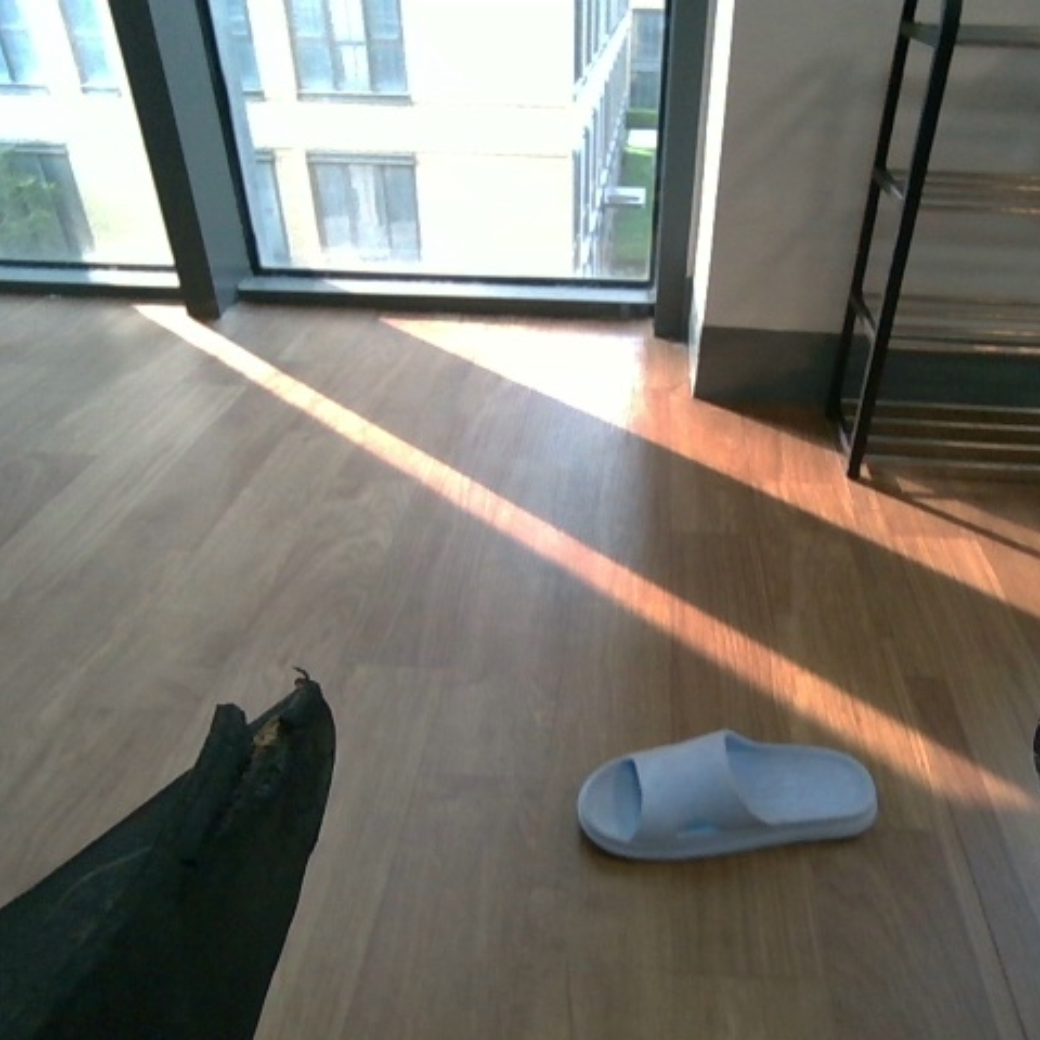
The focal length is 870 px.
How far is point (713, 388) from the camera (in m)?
1.302
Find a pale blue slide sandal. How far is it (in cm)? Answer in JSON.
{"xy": [722, 791], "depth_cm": 65.0}
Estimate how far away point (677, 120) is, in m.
1.332
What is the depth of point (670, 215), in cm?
140.5
